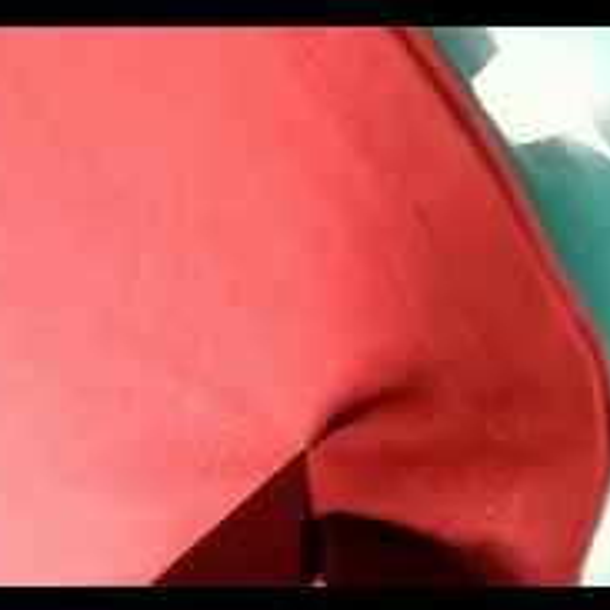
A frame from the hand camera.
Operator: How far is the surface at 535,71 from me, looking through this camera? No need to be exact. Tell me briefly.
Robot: Its depth is about 14 centimetres.
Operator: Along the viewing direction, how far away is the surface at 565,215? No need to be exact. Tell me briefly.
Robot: 15 centimetres or so.
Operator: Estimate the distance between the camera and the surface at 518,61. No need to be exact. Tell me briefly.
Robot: Approximately 14 centimetres.
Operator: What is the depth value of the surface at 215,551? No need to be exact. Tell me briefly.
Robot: Depth: 14 centimetres.
